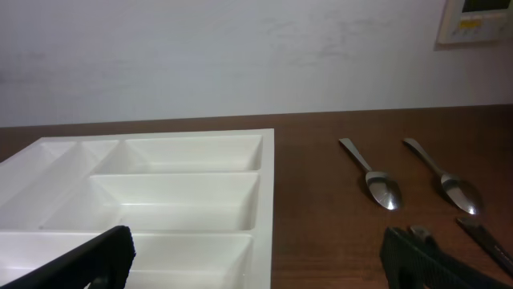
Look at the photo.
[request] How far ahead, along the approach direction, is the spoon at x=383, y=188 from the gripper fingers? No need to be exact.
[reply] It's 0.23 metres.
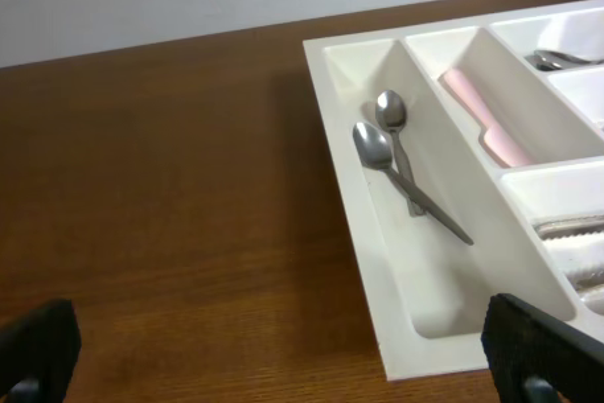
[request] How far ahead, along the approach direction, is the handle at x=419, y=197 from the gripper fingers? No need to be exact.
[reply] It's 0.20 metres.
